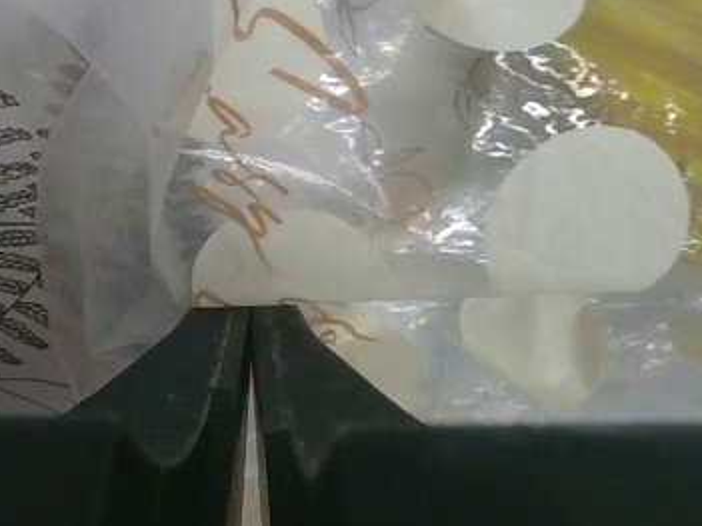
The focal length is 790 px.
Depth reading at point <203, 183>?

approx. 4.5 inches

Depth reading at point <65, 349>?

approx. 5.6 inches

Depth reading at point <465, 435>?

approx. 1.4 inches

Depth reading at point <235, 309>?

approx. 4.6 inches

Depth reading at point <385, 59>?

approx. 4.5 inches

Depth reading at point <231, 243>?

approx. 4.5 inches

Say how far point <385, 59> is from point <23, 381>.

approx. 3.5 inches

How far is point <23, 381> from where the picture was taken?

approx. 5.6 inches

